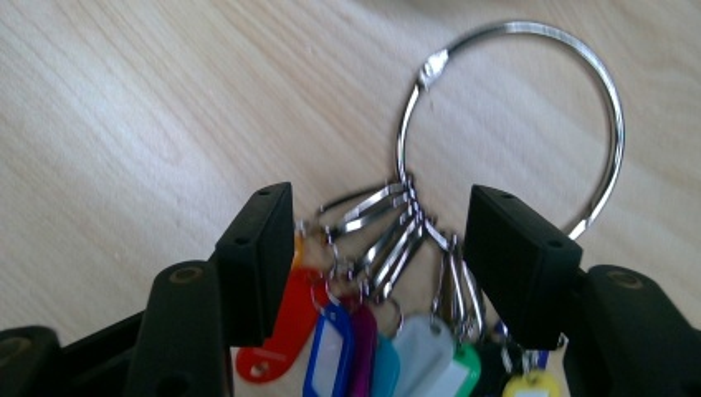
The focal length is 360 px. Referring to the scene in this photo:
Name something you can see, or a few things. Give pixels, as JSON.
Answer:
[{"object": "large steel ring", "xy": [511, 124]}]

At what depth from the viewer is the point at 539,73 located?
0.133 m

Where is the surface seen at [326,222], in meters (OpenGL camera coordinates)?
(-0.009, -0.009, -0.132)

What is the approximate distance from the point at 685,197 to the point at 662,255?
24 mm

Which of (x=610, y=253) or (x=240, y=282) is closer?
(x=240, y=282)

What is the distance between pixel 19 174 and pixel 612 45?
22.0 cm

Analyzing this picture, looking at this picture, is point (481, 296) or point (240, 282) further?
point (481, 296)

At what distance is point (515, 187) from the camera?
0.136 m

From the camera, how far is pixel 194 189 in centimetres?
12.9

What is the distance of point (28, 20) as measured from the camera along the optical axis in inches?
4.76

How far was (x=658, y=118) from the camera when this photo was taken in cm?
13.7

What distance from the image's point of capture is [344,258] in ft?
0.428

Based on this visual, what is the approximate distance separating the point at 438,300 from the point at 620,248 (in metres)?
0.077

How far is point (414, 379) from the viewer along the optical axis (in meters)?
0.127

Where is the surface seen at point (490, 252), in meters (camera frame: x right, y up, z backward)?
(0.034, -0.013, -0.088)

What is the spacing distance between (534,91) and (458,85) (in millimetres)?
29

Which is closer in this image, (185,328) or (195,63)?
(185,328)

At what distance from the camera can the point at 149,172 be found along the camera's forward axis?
0.128m
